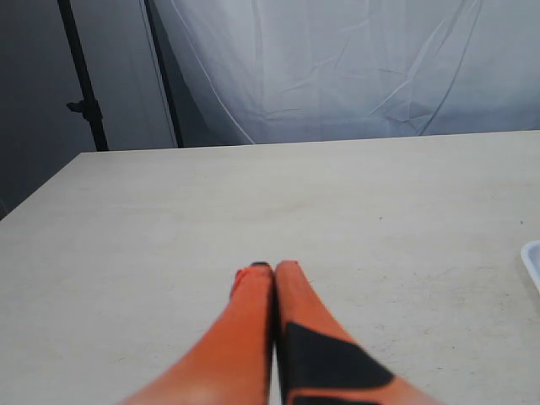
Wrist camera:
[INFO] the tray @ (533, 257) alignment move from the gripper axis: 0.257 m right, 0.139 m down.
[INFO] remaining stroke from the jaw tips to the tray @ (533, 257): 0.257 m.
